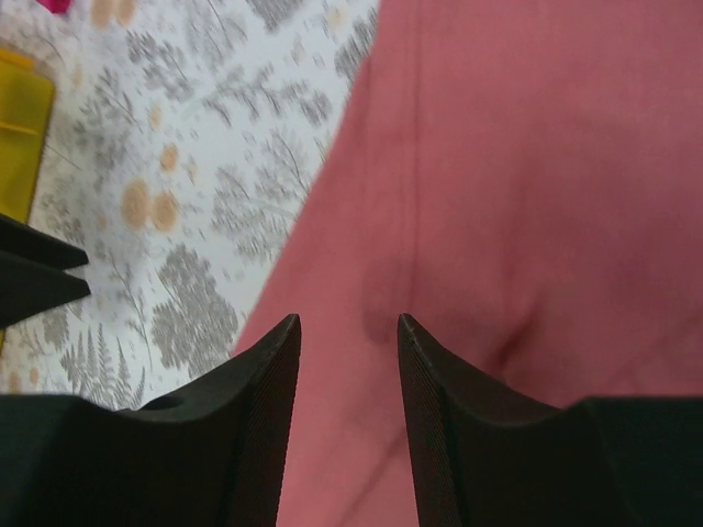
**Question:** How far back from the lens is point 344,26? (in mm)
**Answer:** 223 mm

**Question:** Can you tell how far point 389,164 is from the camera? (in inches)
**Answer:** 8.1 in

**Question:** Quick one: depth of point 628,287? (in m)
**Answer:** 0.146 m

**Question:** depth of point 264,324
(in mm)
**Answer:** 249 mm

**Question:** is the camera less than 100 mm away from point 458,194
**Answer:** No

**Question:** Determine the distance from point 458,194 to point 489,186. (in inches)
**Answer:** 0.5 in

